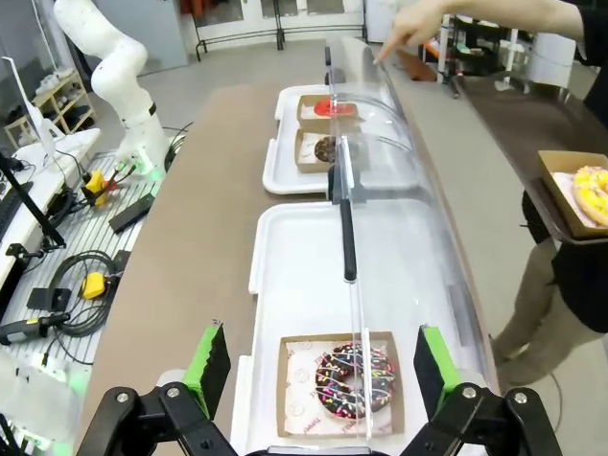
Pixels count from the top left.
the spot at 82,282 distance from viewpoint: 708 mm
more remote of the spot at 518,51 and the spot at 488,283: the spot at 518,51
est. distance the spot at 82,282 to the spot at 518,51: 3483 mm
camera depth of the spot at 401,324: 443 mm
